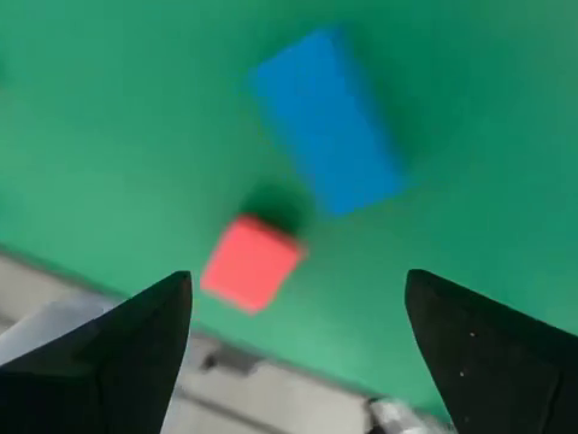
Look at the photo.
[INFO] gripper advance to level with the small blue rectangular block at (328, 121): 4 cm.
[INFO] end effector aim correction toward the small blue rectangular block at (328, 121): 1 cm to the right, 4 cm up.
